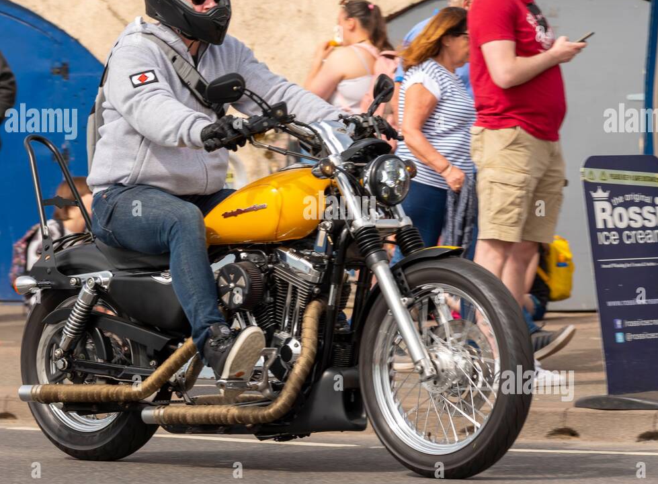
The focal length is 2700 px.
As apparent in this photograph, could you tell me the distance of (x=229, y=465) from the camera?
36.6 ft

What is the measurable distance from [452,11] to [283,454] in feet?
13.5

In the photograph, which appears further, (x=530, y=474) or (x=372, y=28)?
(x=372, y=28)

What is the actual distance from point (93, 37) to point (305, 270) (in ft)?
41.0

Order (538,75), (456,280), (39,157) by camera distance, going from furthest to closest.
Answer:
1. (39,157)
2. (538,75)
3. (456,280)

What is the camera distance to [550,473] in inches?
408

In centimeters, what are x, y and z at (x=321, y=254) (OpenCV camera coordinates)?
(-3, 5, 1005)

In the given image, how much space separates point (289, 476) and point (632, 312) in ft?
9.56

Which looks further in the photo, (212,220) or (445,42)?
(445,42)

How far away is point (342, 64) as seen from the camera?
55.0ft

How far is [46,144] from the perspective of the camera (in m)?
11.6

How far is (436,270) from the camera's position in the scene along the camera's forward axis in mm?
9549

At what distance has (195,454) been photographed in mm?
11762

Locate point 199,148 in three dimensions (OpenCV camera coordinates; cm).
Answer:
(-49, -35, 1013)

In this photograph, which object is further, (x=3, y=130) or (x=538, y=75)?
(x=3, y=130)

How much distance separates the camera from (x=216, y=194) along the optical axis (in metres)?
11.1

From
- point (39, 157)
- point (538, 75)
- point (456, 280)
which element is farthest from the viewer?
point (39, 157)

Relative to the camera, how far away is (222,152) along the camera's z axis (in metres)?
11.1

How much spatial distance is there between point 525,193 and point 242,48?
260cm

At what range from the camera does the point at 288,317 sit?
1017 centimetres

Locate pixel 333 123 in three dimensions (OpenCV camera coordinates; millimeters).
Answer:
(16, -458, 10379)

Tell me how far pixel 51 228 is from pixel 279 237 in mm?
9667

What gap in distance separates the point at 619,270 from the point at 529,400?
12.1 feet
